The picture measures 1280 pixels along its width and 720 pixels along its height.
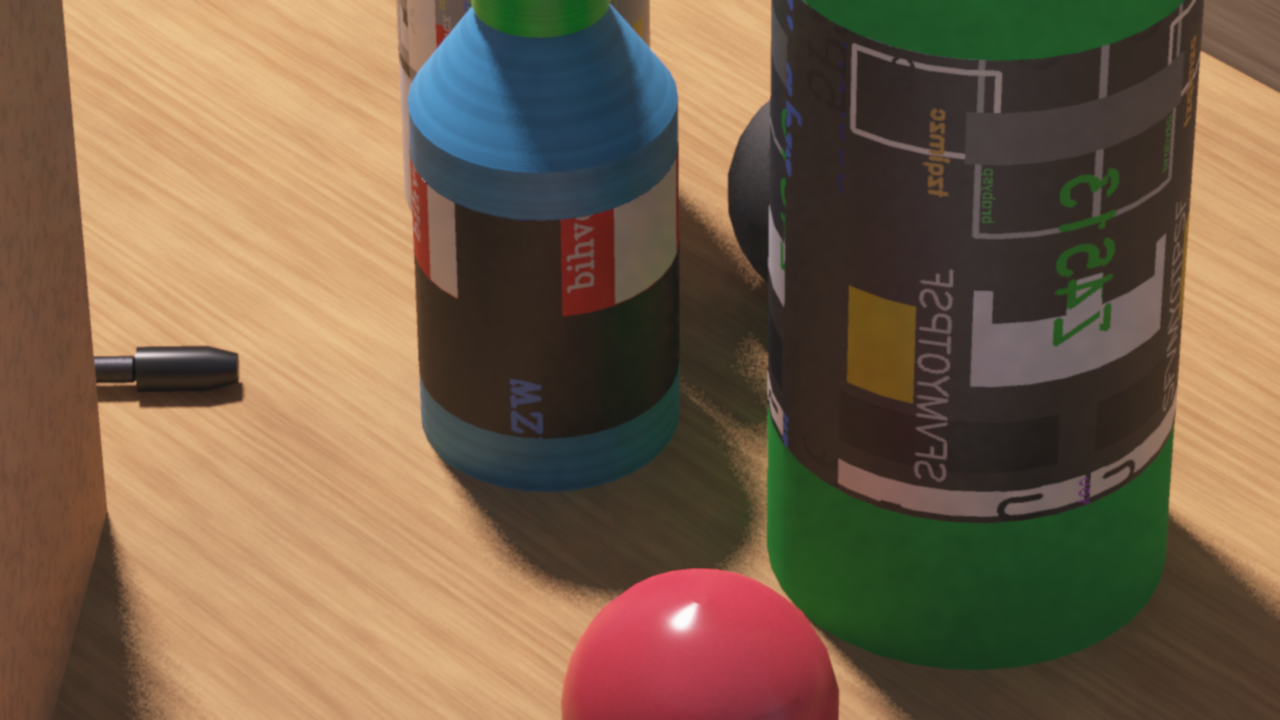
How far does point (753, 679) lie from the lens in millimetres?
1010

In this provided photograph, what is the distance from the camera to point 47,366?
1056 mm

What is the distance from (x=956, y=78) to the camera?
3.282ft

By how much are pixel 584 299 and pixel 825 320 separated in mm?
77

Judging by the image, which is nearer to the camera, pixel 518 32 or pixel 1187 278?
pixel 518 32

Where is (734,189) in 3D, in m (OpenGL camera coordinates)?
(0.022, 0.039, -1.176)

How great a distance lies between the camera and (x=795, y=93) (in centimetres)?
103.1

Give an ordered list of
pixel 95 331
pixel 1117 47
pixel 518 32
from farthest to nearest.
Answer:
pixel 95 331
pixel 518 32
pixel 1117 47

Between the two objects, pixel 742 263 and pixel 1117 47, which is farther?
pixel 742 263

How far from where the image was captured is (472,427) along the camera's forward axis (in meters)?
1.136

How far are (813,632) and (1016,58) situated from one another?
0.125 m

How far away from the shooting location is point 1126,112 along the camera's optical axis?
3.328 feet

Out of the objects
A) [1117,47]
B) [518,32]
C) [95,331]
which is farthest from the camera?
[95,331]

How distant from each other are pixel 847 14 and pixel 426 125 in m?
0.131

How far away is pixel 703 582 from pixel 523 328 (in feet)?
0.361

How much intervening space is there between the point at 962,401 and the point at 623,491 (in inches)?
4.67

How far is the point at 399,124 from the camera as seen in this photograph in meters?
1.260

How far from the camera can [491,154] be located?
3.578 feet

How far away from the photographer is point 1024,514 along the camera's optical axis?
1065mm

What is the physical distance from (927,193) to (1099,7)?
0.175 ft

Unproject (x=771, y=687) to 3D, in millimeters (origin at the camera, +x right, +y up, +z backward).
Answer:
(26, -65, -1011)

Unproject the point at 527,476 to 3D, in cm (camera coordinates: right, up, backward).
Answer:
(-2.5, -2.6, -113.8)
